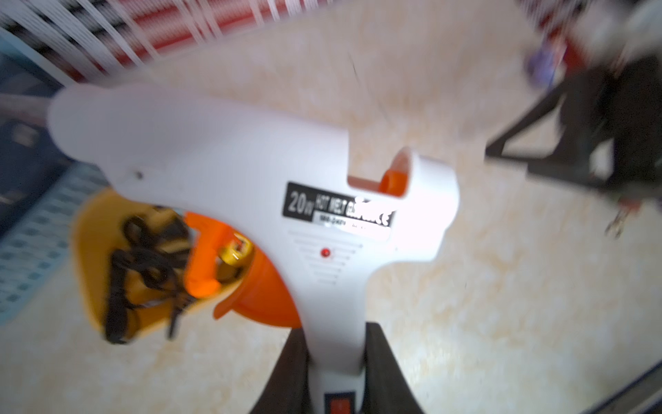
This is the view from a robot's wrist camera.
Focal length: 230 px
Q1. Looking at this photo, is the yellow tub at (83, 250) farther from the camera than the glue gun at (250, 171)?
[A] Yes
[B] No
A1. [A] Yes

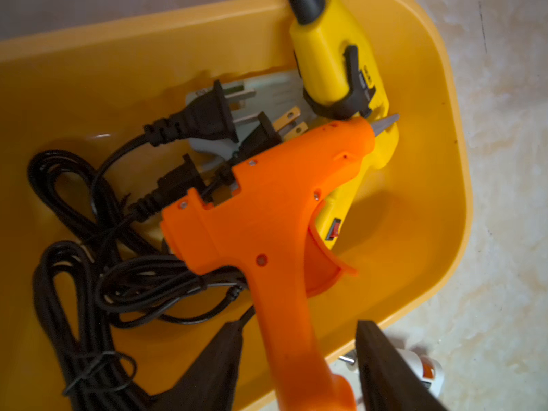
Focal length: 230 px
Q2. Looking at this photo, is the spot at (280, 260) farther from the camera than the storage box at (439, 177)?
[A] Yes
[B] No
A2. [B] No

